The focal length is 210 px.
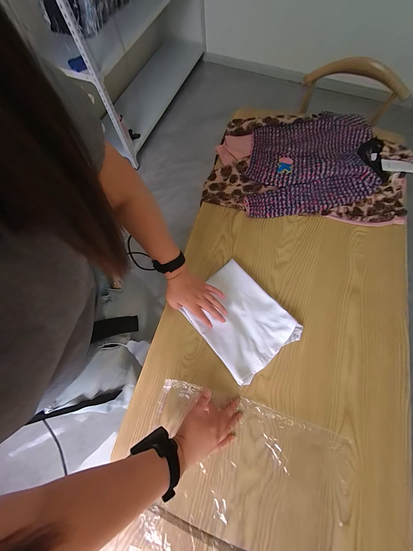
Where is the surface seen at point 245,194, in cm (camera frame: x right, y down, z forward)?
(12.0, -24.9, 64.1)

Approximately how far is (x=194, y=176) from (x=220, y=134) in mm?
321

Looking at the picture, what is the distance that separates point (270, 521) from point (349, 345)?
38.8 cm

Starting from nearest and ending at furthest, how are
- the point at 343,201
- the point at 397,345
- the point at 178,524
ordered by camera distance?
the point at 178,524 → the point at 397,345 → the point at 343,201

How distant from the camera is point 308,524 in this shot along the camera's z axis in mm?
386

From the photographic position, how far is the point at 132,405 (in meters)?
0.47

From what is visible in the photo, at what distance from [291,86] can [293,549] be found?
2934 mm

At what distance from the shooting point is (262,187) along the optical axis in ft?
2.12

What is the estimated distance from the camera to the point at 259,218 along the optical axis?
2.025 ft

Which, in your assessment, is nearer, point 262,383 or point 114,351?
point 114,351

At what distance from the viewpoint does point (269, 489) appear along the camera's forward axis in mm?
411

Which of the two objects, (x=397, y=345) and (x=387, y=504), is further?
(x=397, y=345)

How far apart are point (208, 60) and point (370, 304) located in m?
2.53

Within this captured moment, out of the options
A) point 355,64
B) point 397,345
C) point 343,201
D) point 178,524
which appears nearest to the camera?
point 178,524

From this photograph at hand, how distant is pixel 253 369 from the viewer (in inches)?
18.85

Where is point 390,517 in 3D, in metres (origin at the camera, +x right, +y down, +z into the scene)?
(0.354, 0.465, 0.402)

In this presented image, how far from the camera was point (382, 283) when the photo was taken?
566mm

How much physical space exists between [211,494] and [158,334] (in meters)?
0.33

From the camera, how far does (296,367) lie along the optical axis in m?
0.50

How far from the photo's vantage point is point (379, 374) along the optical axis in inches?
19.52

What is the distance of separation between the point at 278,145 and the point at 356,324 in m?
0.59

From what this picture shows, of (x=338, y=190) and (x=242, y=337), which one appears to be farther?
(x=338, y=190)

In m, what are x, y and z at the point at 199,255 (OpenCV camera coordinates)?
(-0.020, -0.056, 0.597)
